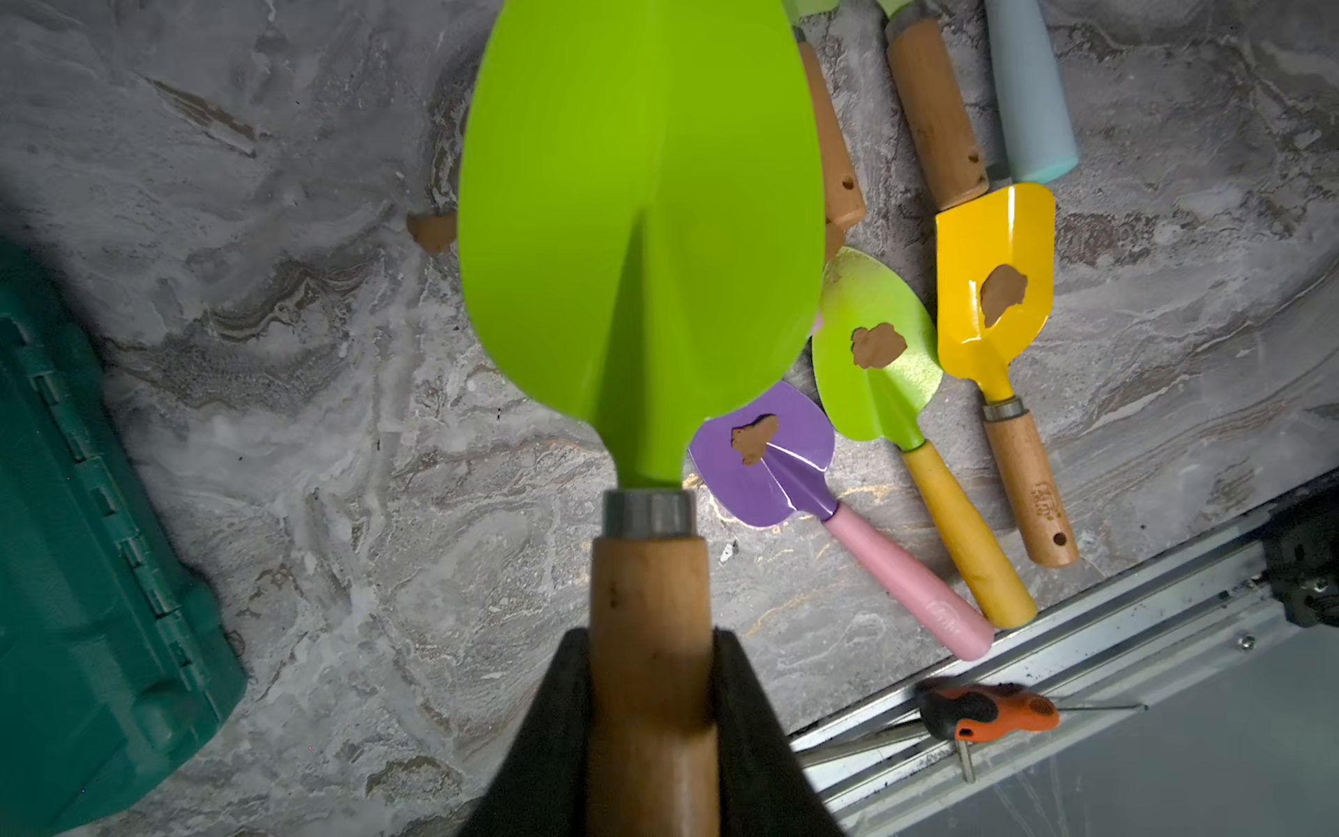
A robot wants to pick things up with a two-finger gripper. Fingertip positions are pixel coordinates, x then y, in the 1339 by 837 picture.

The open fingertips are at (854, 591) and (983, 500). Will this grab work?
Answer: Yes

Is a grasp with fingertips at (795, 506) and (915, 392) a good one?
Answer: No

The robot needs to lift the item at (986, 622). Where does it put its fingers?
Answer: [[845, 578], [971, 479]]

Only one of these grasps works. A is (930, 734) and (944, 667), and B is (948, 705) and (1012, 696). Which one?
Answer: A

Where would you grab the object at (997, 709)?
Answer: [[978, 748], [1003, 655]]

